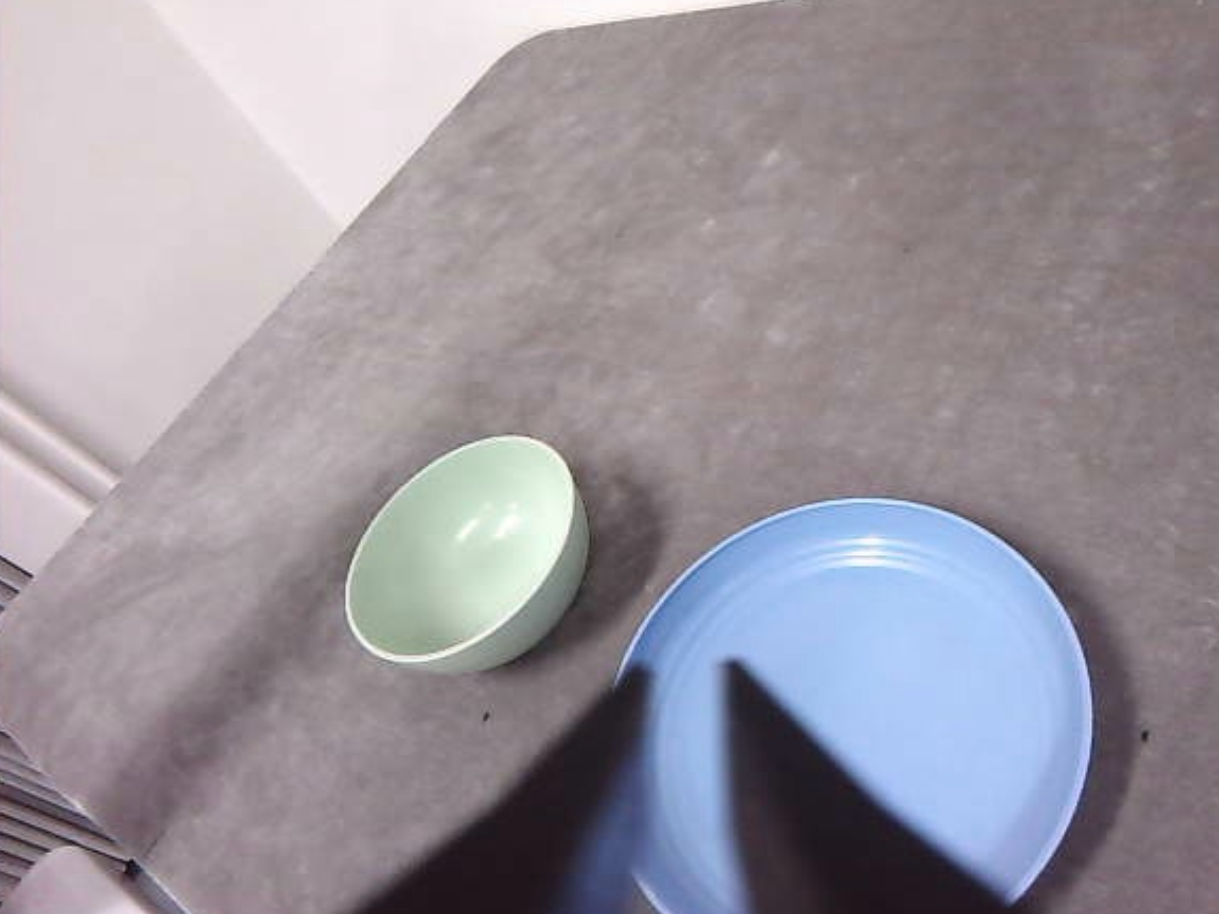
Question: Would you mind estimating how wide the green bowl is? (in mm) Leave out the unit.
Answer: 133

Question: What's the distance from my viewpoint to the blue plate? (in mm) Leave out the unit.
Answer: 415

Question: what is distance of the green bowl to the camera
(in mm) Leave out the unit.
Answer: 555

